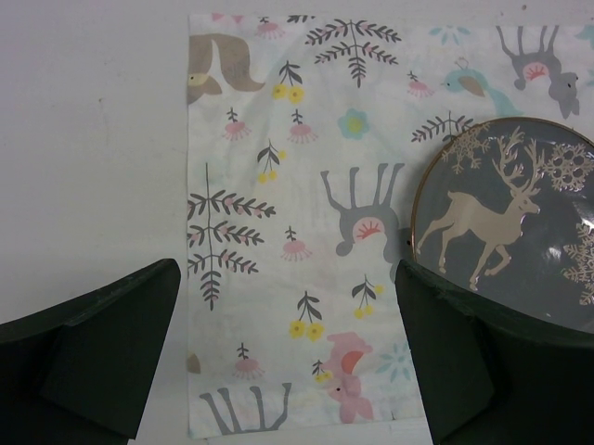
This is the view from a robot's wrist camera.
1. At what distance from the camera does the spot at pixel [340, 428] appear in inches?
11.3
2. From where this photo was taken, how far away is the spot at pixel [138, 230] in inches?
11.3
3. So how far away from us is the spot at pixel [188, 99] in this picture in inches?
11.8
